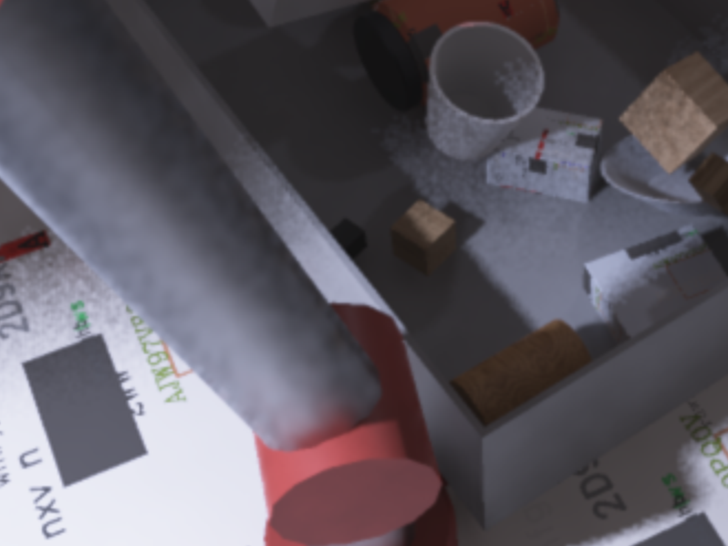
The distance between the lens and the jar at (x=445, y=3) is 0.994 m.
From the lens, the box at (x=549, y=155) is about 0.964 m away.
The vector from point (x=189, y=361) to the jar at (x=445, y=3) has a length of 0.481 m.
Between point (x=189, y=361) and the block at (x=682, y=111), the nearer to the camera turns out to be point (x=189, y=361).
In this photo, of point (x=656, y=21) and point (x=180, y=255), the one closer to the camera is point (x=180, y=255).
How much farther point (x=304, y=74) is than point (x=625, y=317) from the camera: 0.199 m.
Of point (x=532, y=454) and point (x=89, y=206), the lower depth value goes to point (x=89, y=206).
